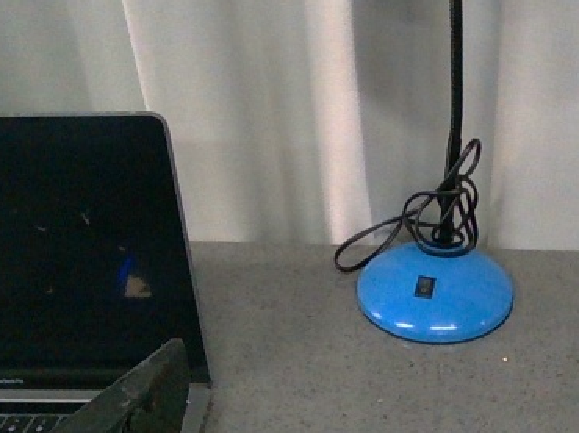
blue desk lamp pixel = (435,288)
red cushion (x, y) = not in view
